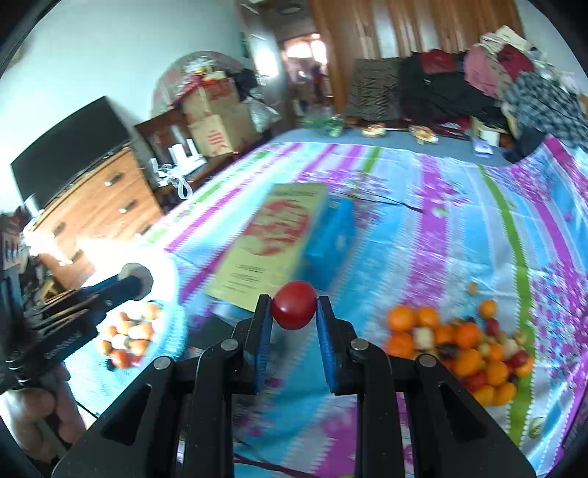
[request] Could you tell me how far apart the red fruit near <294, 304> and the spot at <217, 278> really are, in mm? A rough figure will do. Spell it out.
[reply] two hundred thirty-seven millimetres
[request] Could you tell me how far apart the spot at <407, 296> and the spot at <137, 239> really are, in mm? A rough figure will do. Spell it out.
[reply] one thousand three hundred thirty-eight millimetres
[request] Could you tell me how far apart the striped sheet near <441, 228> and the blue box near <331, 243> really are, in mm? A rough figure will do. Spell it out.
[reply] two hundred eighty-two millimetres
